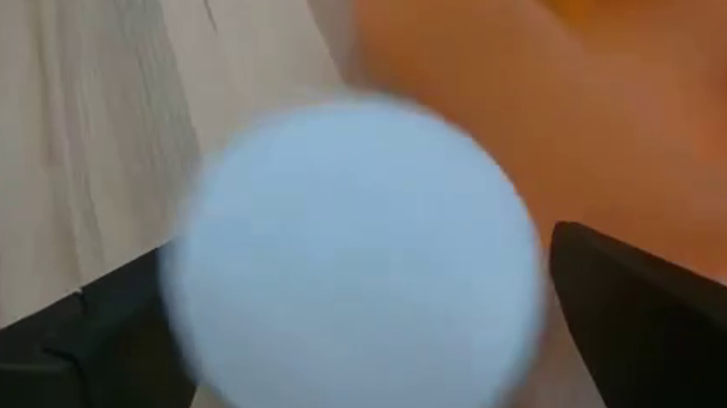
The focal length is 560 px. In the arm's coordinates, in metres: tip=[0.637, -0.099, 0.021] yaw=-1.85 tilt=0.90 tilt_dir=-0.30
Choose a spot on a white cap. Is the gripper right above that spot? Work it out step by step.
White cap: at (360, 195)
Spot straight below the gripper: (390, 241)
Offset right in the image ≈ -0.009 m
Offset up in the image ≈ -0.010 m, ignoring height (the point only appears above the landing spot because of the viewpoint)
Image right, in the arm's axes = (cos(yaw), sin(yaw)) = (cos(-1.85), sin(-1.85)) = (-0.276, -0.961)
Image up, in the arm's axes = (-sin(yaw), cos(yaw)) = (0.961, -0.276)
Move = offset right × image right + offset up × image up = -0.009 × (-0.276, -0.961) + (-0.010) × (0.961, -0.276) = (-0.007, 0.011) m
New position = tip + move = (0.637, -0.099) + (-0.007, 0.011) = (0.630, -0.088) m
Length of the move = √((-0.007)² + 0.011²) = 0.013 m
Lined up (within 0.02 m)? 0.013 < 0.02, so yes
